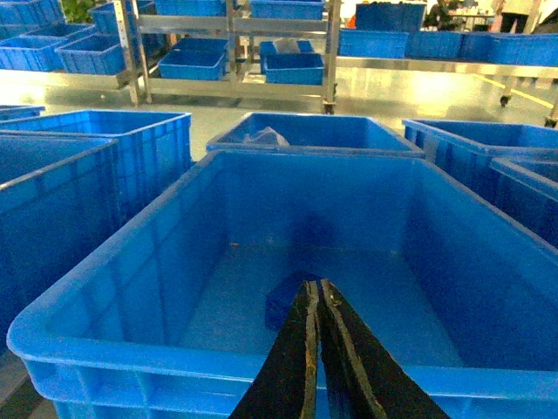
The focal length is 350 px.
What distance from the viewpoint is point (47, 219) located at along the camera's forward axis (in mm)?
413

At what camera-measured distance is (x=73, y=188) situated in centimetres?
46.3

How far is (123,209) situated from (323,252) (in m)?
0.367

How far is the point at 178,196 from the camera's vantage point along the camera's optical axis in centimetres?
34.6

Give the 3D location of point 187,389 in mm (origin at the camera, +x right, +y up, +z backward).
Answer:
(-44, -76, -156)

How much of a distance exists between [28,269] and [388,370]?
43.8 cm

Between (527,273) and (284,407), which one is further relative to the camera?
(527,273)

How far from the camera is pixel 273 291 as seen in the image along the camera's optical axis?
389mm

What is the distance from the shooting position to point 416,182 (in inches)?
19.94

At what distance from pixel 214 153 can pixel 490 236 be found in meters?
0.367

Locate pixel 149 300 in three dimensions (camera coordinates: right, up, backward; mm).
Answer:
(-110, -66, -283)

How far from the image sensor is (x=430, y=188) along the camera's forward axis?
0.458 meters

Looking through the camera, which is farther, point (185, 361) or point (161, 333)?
point (161, 333)

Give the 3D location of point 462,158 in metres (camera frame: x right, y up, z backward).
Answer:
(0.311, 0.106, -0.619)

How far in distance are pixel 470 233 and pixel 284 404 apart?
13.69 inches

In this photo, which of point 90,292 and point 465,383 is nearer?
point 465,383

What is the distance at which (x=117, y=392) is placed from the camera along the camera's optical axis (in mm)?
157

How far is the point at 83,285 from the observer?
19.5cm

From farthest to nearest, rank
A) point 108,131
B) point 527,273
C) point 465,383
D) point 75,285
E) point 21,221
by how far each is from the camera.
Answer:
point 108,131, point 21,221, point 527,273, point 75,285, point 465,383

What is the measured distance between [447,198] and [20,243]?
47.2cm

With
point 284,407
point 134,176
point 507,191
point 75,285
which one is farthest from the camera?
point 134,176

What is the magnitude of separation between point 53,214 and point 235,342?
0.883 feet

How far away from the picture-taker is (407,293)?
466 millimetres
